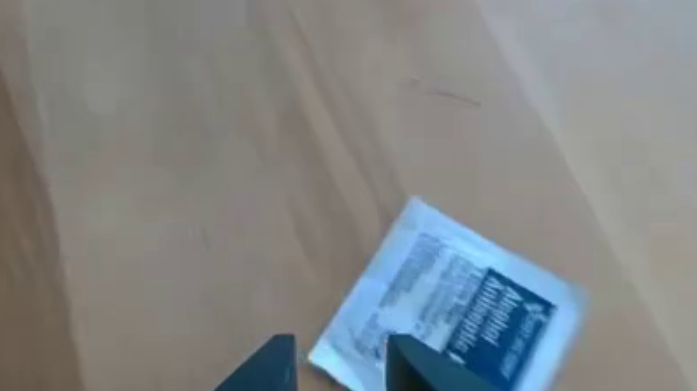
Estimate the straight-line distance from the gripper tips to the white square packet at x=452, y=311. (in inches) 1.6
